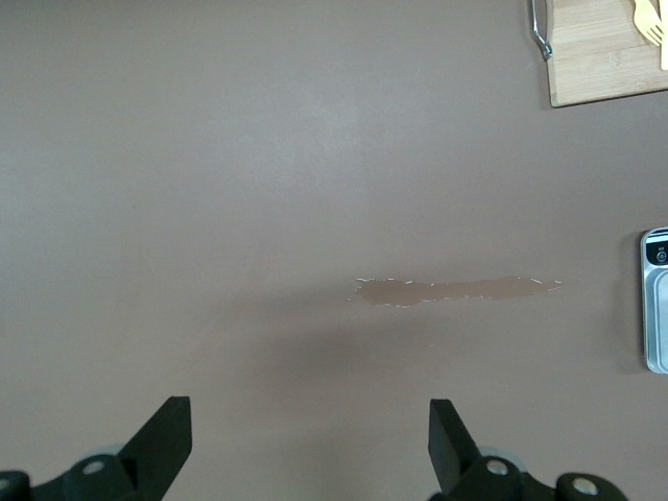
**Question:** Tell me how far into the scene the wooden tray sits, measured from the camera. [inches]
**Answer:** 19.8

